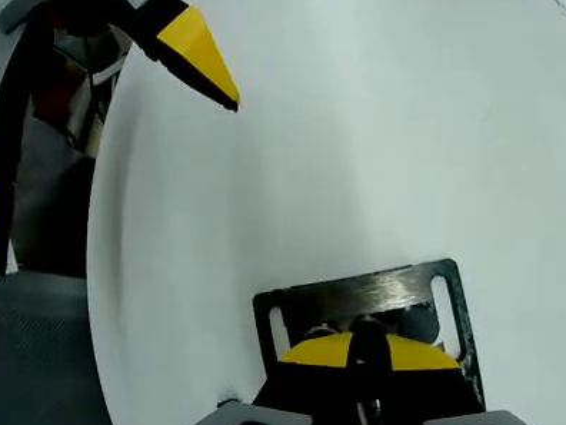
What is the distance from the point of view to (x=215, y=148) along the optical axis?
0.810 feet

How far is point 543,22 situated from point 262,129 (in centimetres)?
35.8

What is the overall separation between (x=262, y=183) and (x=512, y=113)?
21.7 cm

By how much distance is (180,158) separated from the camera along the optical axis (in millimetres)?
253

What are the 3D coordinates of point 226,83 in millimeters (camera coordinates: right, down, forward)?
(-25, -50, 113)

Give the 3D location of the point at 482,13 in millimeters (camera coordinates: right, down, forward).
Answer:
(206, -224, 227)

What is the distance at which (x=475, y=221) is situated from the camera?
17.9cm

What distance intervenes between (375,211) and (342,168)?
4.0cm

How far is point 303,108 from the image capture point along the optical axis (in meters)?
0.237

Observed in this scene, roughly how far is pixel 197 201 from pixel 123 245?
0.087 m

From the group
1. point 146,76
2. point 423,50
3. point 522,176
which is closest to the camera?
point 522,176

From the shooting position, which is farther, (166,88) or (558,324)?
(166,88)

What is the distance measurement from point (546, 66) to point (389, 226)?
24.6 centimetres

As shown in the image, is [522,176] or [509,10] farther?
[509,10]

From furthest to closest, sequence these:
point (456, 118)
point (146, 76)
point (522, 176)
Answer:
point (146, 76), point (456, 118), point (522, 176)

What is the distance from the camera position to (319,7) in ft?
0.899

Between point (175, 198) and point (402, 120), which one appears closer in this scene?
point (402, 120)

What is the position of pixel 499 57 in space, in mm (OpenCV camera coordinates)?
(200, -151, 208)

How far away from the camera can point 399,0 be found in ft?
0.836

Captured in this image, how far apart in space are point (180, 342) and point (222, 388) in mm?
45

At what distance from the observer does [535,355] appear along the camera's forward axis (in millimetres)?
140

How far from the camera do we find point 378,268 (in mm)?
189

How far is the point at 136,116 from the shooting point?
0.942 feet
